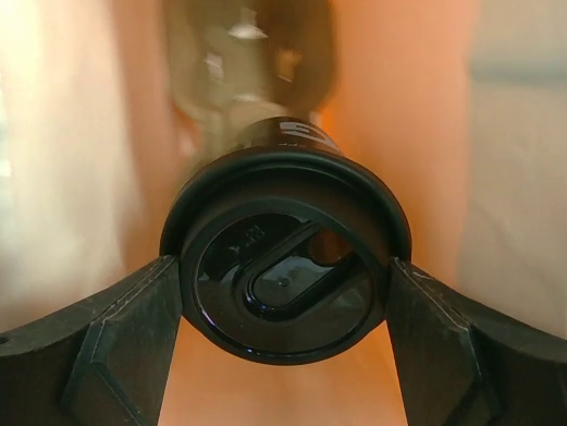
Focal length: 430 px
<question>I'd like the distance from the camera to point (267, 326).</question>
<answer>Its depth is about 14.4 centimeters.</answer>
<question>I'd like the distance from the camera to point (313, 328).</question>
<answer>Its depth is about 14.4 centimeters.</answer>
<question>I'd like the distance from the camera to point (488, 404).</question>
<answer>Its depth is about 7.2 centimeters.</answer>
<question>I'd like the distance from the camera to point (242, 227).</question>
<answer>Its depth is about 13.2 centimeters.</answer>
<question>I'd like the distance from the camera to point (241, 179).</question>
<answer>Its depth is about 13.3 centimeters.</answer>
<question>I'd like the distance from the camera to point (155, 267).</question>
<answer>Its depth is about 12.8 centimeters.</answer>
